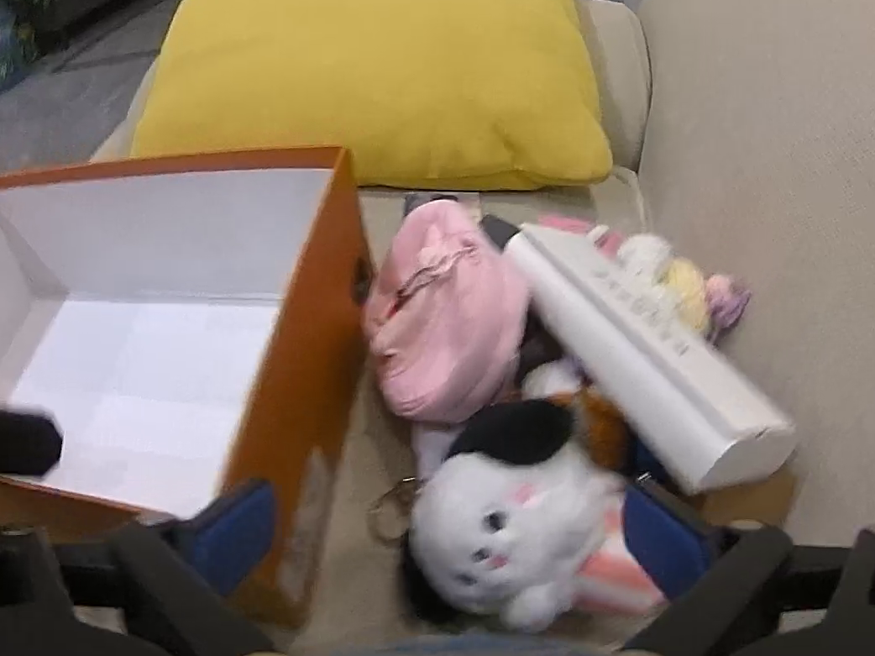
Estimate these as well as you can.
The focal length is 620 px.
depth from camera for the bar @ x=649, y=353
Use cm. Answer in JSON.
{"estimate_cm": 23.4}
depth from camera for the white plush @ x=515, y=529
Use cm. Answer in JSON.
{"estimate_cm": 22.9}
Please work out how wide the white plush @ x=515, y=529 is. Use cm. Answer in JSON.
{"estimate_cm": 7.6}
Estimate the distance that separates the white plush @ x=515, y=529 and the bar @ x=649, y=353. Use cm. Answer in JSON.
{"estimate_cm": 8.5}
